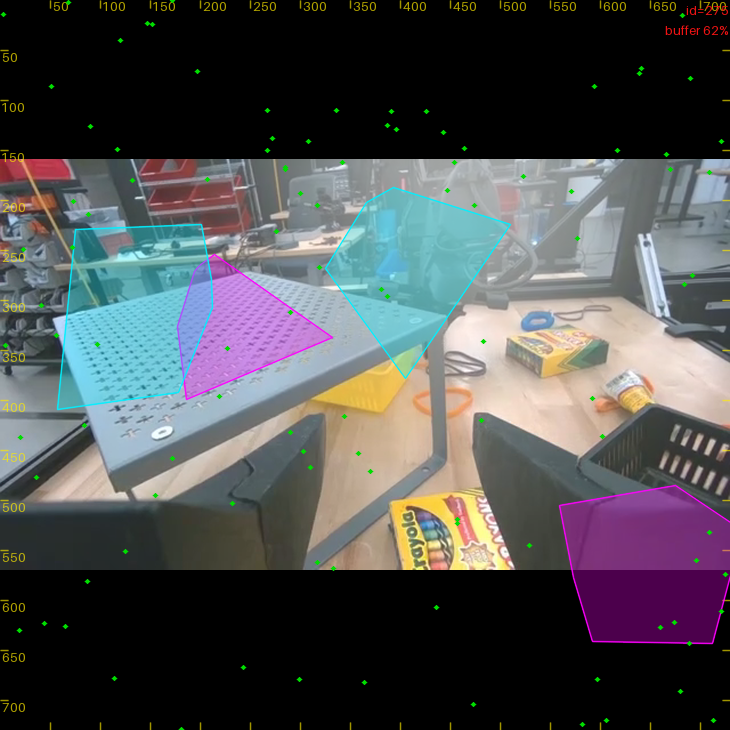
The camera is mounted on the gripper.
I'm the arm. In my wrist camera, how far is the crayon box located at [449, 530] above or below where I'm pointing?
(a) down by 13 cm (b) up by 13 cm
a

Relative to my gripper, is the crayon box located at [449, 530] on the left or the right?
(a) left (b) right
b

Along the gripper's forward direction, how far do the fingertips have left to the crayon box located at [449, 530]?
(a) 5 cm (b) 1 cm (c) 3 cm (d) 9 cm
d

